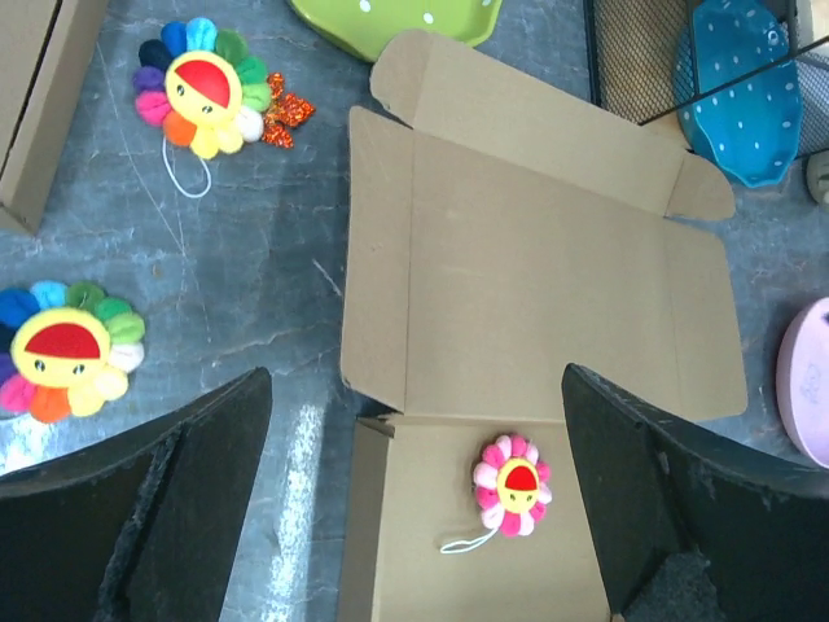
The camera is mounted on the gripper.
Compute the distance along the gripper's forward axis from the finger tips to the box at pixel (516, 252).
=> Around 17.2 cm
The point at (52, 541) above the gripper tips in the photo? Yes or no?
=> No
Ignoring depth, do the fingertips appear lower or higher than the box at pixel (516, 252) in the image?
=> Lower
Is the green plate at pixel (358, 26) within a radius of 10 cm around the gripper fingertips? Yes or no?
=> No
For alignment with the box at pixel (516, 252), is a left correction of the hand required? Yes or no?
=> No
